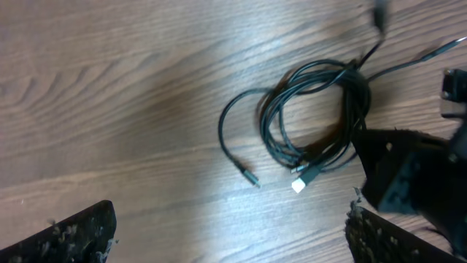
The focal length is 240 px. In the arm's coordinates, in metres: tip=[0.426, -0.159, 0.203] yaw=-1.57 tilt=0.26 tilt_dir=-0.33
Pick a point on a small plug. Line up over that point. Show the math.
Small plug: pixel (310, 174)
Spot straight below the gripper: (219, 123)
Error right in the picture: about 0.121 m
Error up in the picture: about -0.068 m
Picture right, in the arm's axes = (cos(yaw), sin(yaw)) = (cos(-1.57), sin(-1.57)) = (0.001, -1.000)
Picture up, in the arm's axes = (-sin(yaw), cos(yaw)) = (1.000, 0.001)
Move = error right * picture right + error up * picture up = 0.121 * (0.001, -1.000) + (-0.068) * (1.000, 0.001) = (-0.068, -0.121) m
Goal = tip + move = (0.426, -0.159) + (-0.068, -0.121) = (0.358, -0.280) m
Distance to move = sqrt((-0.068)^2 + (-0.121)^2) = 0.139 m
Lined up before moving (within 0.02 m)? 0.139 >= 0.02, so no
